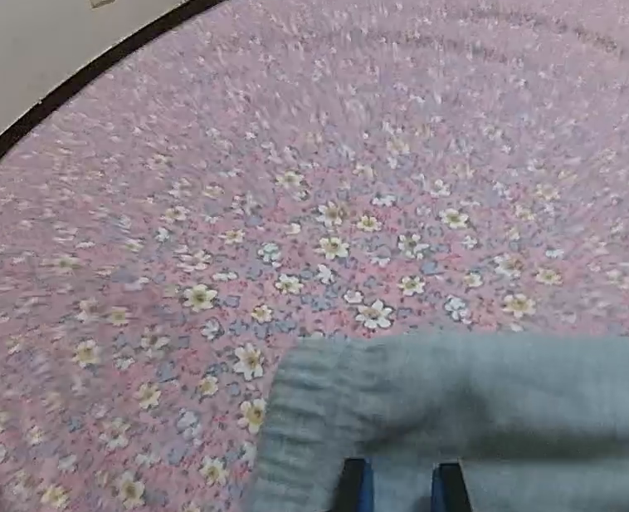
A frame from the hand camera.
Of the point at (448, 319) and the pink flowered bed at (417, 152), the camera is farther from the pink flowered bed at (417, 152).
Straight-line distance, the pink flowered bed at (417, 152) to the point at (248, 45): 16.5cm.
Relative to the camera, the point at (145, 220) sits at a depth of 21.0cm.
